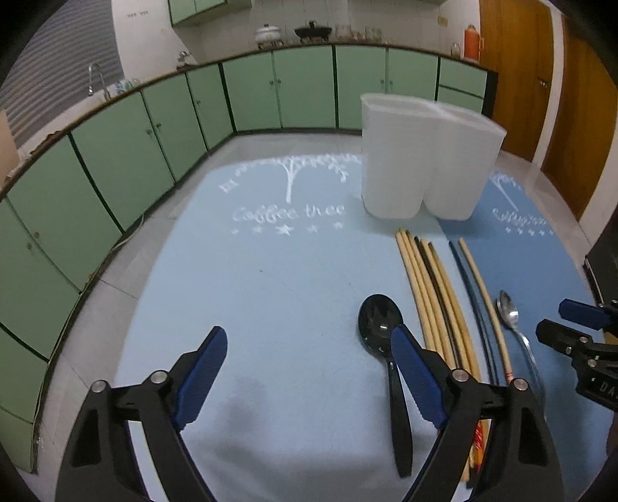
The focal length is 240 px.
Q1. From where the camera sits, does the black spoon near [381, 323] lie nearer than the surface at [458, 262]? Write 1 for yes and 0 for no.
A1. 1

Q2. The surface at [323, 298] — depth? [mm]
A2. That's 192 millimetres.

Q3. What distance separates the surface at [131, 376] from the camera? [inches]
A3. It's roughly 5.9 inches from the lens.

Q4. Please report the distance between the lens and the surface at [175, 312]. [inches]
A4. 7.5 inches, roughly.

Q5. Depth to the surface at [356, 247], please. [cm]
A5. Looks like 22.4 centimetres.

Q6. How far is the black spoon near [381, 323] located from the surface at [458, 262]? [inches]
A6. Straight line: 4.5 inches.

